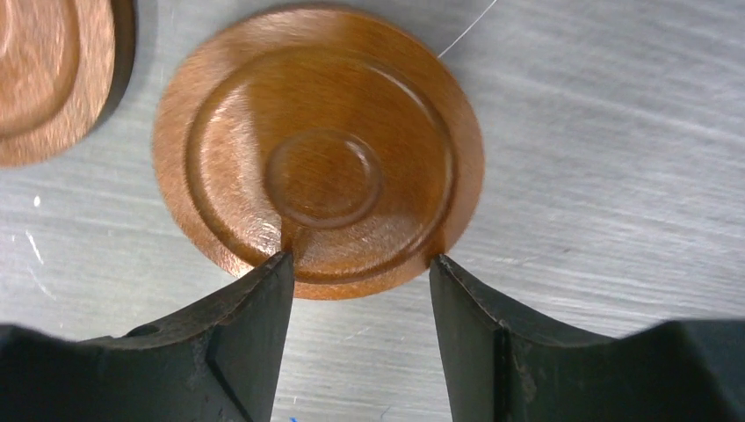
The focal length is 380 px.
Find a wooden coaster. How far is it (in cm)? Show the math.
Pixel: (319, 149)
Opposite edges: (163, 96), (475, 205)
Span in the image = √((475 - 163)² + (205 - 96)²) = 330 px
True span ≈ 11.0 cm
Depth = focal length × true span / span in the image = 380 × 11.0 / 330 = 12.7 cm
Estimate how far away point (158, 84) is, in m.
0.119
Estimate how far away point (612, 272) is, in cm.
17.0
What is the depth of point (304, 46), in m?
0.109
